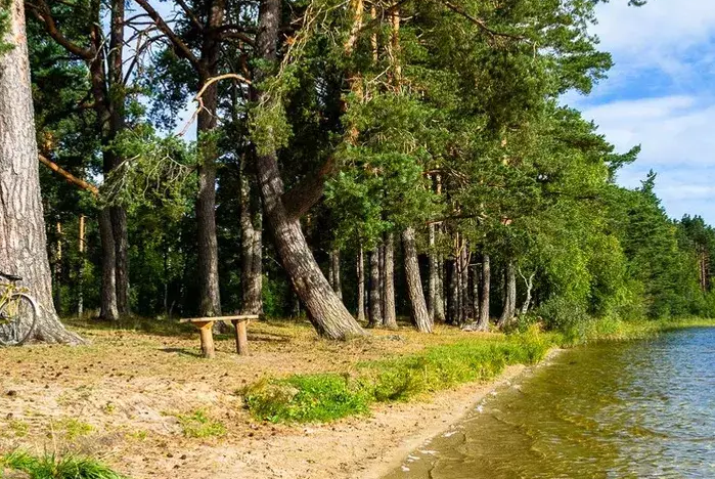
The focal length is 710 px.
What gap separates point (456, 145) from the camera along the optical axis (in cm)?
2126

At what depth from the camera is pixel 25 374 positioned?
9.09 m

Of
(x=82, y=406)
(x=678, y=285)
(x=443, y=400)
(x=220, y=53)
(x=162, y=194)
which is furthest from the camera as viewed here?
(x=678, y=285)

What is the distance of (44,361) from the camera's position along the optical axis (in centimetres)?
1025

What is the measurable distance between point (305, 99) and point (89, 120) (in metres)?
14.8

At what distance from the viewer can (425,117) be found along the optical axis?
14.9 meters

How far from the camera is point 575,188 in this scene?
29173mm

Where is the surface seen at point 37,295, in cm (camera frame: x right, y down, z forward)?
(-526, 91, 1230)

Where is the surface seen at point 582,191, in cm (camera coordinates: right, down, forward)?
(975, -206, 3019)

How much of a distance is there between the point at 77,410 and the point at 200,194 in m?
11.4

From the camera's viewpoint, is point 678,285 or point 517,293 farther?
point 678,285

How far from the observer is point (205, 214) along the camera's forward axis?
745 inches

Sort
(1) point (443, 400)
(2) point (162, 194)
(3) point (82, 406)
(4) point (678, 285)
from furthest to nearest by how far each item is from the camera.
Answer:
(4) point (678, 285) > (2) point (162, 194) > (1) point (443, 400) > (3) point (82, 406)

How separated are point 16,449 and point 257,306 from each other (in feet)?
47.5

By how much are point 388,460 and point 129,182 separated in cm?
878

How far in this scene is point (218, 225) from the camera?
41.0 meters

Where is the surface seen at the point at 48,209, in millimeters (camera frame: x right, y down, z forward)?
(-15474, -1550, 37344)

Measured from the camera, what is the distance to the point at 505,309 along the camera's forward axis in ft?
106

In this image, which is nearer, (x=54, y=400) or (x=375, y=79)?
(x=54, y=400)

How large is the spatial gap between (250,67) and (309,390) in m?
11.8

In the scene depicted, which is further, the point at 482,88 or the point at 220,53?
the point at 220,53

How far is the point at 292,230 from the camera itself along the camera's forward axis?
53.1ft

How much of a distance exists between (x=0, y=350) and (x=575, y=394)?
10.5 m
